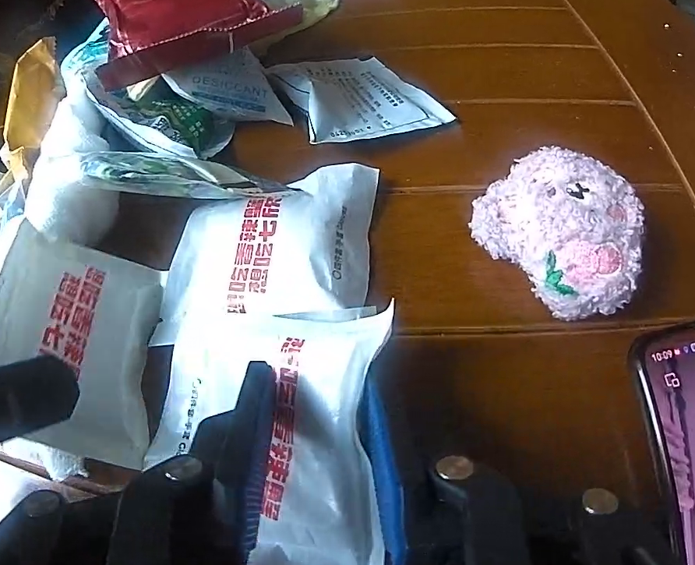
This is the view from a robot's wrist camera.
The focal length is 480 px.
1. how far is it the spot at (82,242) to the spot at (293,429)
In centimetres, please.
11.7cm
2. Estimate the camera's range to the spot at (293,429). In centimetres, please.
12.2cm
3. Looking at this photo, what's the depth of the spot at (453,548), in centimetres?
6.9cm
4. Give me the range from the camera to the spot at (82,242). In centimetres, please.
17.1cm
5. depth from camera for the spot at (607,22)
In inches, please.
10.5in
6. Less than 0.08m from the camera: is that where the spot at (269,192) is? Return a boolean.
false
